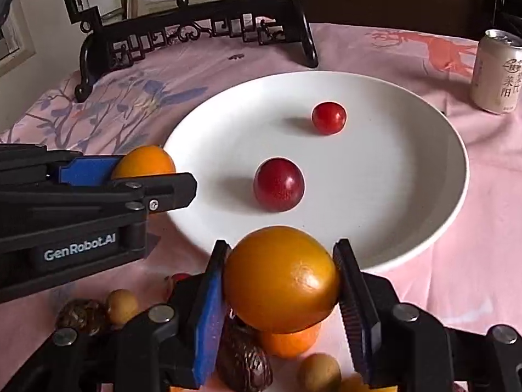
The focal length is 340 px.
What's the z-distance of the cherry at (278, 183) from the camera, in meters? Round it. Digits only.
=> 0.24
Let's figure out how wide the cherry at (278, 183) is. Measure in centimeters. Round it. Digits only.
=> 4
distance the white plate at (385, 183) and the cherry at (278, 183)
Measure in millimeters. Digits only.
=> 93
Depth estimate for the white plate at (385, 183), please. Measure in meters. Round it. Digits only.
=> 0.27
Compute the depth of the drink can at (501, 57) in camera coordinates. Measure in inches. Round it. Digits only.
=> 12
